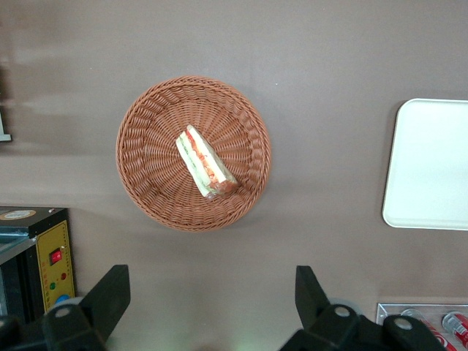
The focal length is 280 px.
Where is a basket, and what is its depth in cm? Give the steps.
Location: (146, 125)
Opposite edges: (138, 98), (249, 209)
Size in pixels = sqrt((249 - 138)^2 + (209 - 98)^2) = 157 px
Real size ≈ 29.3 cm
Distance = focal length * real size / size in pixels = 280 * 29.3 / 157 = 52.3 cm
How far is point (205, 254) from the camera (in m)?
0.627
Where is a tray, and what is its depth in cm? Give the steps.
Location: (432, 164)
Opposite edges: (424, 228), (429, 99)
Size in pixels = sqrt((429 - 424)^2 + (228 - 99)^2) = 129 px
Real size ≈ 26.7 cm
Distance = focal length * real size / size in pixels = 280 * 26.7 / 129 = 58.0 cm
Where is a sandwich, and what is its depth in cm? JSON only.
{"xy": [204, 163], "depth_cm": 49.1}
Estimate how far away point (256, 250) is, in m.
0.624
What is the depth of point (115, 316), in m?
0.132
